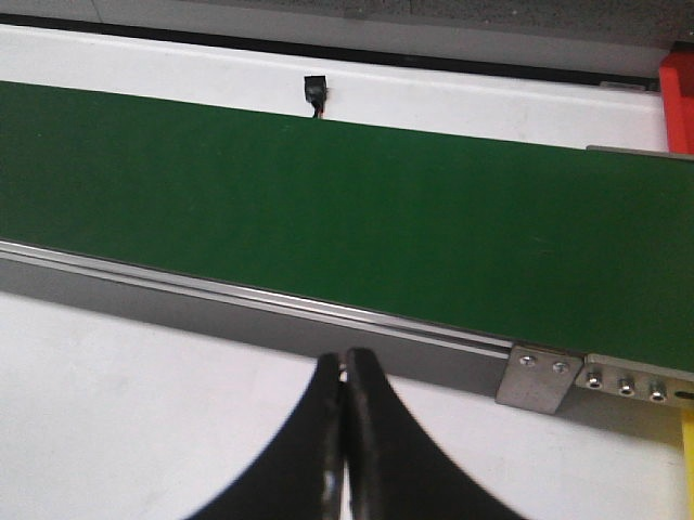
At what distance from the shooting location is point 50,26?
2.094 ft

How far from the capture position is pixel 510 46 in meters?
0.493

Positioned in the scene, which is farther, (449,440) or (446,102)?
(446,102)

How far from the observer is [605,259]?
29.3 centimetres

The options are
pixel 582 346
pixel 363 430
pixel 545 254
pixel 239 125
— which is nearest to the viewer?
pixel 363 430

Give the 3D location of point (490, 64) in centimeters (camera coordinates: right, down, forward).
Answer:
(14.1, -17.6, 51.5)

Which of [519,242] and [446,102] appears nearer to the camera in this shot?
[519,242]

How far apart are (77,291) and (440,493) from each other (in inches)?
13.88

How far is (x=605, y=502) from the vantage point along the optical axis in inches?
11.11

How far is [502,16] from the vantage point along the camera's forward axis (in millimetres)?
460

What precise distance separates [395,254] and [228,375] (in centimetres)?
13.5

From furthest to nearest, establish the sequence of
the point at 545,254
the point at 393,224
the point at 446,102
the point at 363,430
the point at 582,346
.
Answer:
the point at 446,102
the point at 393,224
the point at 545,254
the point at 582,346
the point at 363,430

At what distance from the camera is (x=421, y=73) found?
52.5 cm

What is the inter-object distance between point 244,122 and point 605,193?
0.244m

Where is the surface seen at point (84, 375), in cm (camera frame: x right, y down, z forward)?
(-16.9, 8.4, 35.2)

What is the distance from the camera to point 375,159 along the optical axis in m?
0.353

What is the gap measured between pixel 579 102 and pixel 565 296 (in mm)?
270

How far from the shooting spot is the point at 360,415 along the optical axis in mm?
86

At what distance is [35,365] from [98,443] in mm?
79

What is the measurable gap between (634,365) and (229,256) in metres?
0.218

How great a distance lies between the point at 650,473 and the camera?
0.288 meters

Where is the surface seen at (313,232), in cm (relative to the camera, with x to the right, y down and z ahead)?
(-1.8, -0.9, 32.0)

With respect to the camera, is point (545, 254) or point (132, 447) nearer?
point (545, 254)
